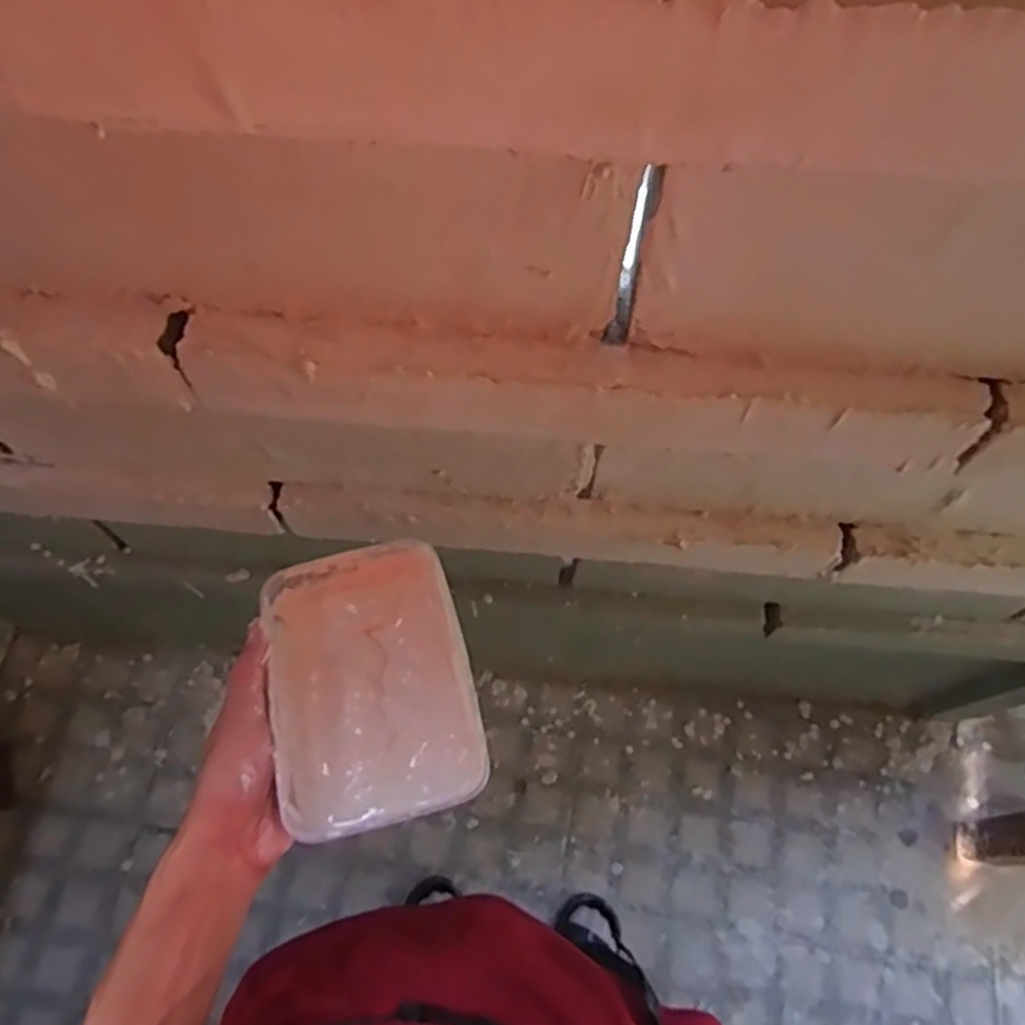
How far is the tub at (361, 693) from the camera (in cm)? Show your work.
Edges: (338, 553), (398, 823)
Physical size ≈ 16.9 cm
Apparent size = √((398 − 338)² + (823 − 553)²) = 277 px
Focal length ≈ 770 px
Distance from the camera = focal length × physical size / apparent size = 770 × 16.9 / 277 = 47.0 cm
